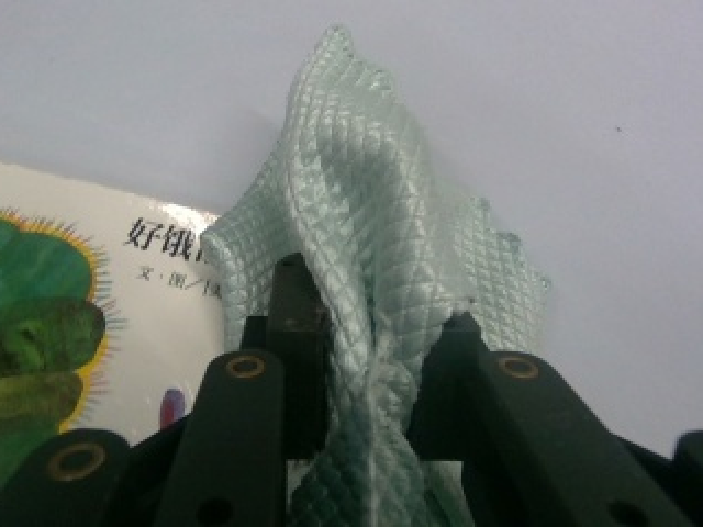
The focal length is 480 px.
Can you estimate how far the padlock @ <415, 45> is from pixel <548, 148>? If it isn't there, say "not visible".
not visible
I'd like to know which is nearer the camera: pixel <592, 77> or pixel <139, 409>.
It looks like pixel <139, 409> is nearer.
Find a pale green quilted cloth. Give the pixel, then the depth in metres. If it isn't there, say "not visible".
<372, 253>, 0.086 m
